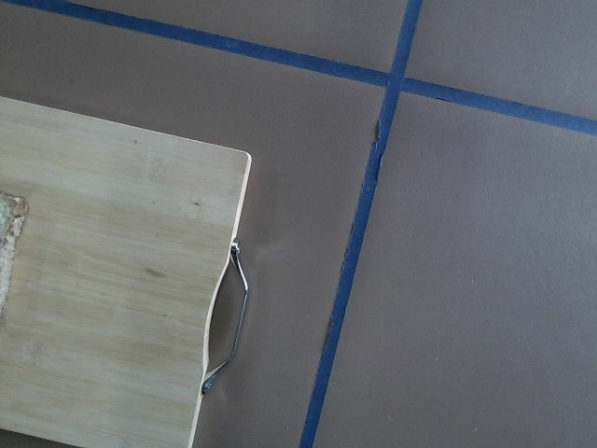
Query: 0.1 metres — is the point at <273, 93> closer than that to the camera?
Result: no
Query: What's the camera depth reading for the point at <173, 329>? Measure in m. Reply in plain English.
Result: In this image, the depth of the point at <173, 329> is roughly 0.317 metres.
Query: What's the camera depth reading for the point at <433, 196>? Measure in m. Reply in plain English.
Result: In camera coordinates, the point at <433, 196> has a depth of 0.318 metres.
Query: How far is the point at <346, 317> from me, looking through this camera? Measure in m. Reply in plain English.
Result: Looking through the camera, the point at <346, 317> is about 0.325 metres away.
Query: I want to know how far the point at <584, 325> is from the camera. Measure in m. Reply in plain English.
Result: The camera is separated from the point at <584, 325> by 0.322 metres.
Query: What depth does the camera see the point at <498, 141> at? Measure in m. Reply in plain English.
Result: The range from the camera to the point at <498, 141> is 0.315 metres.
